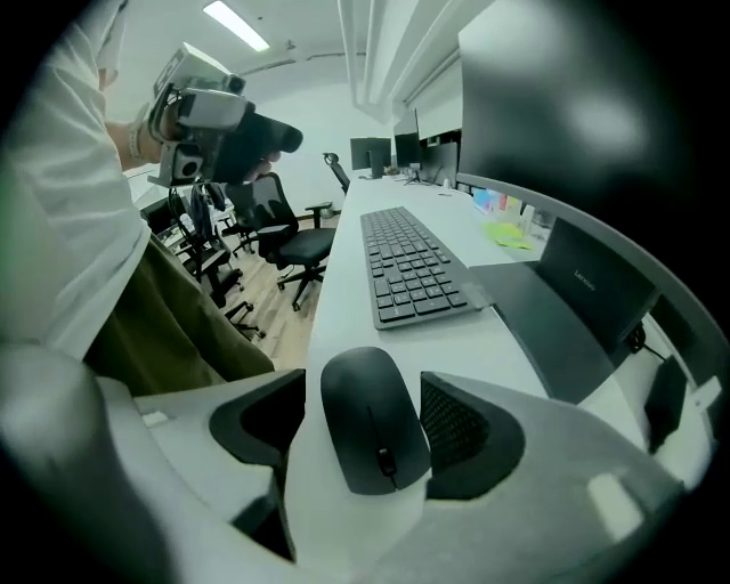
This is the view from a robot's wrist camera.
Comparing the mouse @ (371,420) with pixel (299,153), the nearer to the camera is the mouse @ (371,420).
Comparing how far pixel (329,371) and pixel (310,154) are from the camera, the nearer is pixel (329,371).
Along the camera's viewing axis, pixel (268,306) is 1.44 m out.
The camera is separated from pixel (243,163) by 0.13 m.
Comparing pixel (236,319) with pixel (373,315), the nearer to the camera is pixel (373,315).
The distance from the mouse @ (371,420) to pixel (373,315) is 0.11 m.
